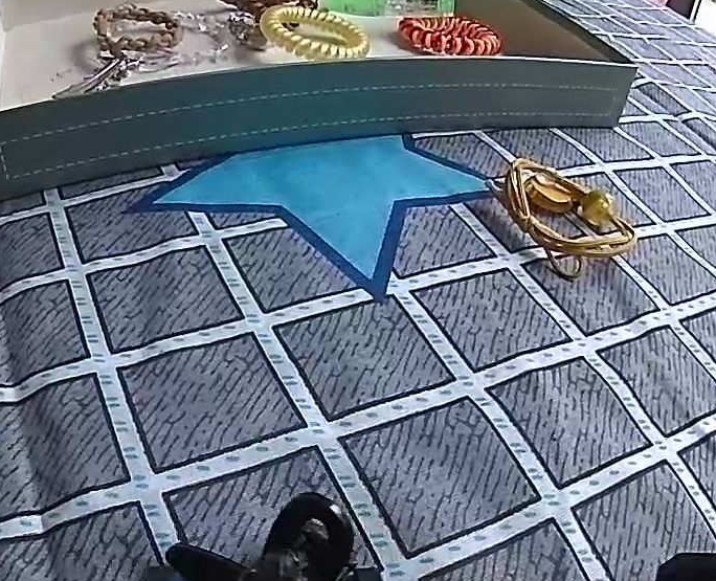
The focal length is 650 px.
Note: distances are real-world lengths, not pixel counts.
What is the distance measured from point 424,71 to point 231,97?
0.248 feet

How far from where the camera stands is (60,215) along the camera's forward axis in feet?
0.661

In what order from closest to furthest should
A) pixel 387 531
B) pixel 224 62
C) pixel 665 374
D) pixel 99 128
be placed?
1. pixel 387 531
2. pixel 665 374
3. pixel 99 128
4. pixel 224 62

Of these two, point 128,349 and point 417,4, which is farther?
point 417,4

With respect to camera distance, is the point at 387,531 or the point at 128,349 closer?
the point at 387,531

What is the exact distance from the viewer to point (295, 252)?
0.198m

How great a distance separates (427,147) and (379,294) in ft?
0.308

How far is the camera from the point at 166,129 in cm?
21.6

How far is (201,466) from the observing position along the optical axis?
139mm

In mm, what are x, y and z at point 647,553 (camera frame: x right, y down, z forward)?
(73, 60, 138)

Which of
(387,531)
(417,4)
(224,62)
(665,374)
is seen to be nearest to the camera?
(387,531)

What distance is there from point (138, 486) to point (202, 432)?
0.020 meters

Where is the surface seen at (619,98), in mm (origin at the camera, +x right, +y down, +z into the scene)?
(130, -99, 295)

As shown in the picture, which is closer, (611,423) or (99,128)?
(611,423)

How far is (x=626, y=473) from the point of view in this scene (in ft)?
0.502

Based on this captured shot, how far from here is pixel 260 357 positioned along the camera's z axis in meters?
0.166

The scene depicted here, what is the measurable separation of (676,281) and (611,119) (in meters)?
0.118

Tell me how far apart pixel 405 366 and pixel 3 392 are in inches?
4.18

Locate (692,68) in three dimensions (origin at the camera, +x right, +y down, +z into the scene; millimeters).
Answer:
(255, -178, 426)

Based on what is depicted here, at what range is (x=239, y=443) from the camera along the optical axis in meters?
0.145

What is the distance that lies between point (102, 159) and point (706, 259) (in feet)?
0.756

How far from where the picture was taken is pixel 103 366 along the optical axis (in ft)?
0.512

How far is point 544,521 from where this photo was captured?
140 millimetres
